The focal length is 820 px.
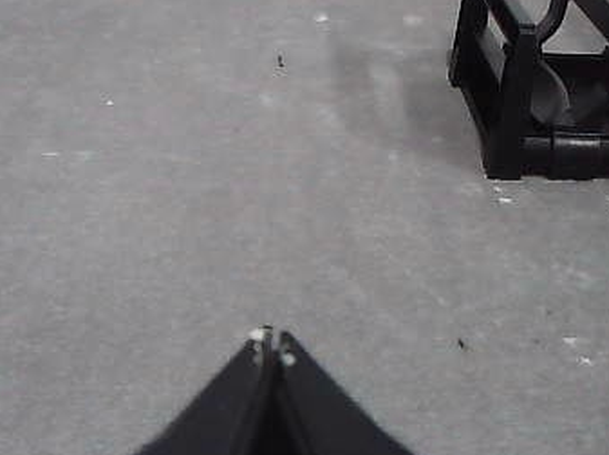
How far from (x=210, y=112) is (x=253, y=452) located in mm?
373

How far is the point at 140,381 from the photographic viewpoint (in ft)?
0.98

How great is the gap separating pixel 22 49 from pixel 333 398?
0.47 meters

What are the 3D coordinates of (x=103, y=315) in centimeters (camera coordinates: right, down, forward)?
(-8.0, 3.5, 32.5)

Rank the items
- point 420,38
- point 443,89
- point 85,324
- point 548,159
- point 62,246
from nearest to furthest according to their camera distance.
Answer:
1. point 85,324
2. point 62,246
3. point 548,159
4. point 443,89
5. point 420,38

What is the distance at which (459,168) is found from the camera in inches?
16.87

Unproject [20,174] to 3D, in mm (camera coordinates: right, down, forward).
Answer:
(-141, -27, 404)

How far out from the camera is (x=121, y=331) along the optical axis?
31.8 centimetres

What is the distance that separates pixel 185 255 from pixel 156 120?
0.12 metres

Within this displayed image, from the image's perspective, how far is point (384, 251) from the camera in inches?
14.49

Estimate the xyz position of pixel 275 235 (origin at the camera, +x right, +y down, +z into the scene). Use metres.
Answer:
(-0.013, 0.004, 0.374)

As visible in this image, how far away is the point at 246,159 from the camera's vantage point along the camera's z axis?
1.396 ft

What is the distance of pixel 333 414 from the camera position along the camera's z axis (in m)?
0.10

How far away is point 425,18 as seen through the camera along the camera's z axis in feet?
1.95

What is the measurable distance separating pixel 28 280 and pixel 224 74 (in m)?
0.22

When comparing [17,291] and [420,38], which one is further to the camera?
[420,38]

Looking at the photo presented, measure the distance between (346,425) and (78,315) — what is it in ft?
0.80

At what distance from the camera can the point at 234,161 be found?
0.42m

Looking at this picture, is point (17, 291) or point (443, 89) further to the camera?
point (443, 89)

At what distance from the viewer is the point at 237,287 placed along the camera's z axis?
13.50 inches

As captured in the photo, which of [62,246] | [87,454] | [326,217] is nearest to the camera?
[87,454]

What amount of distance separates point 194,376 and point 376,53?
30.9 cm

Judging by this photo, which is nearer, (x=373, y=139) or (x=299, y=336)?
(x=299, y=336)
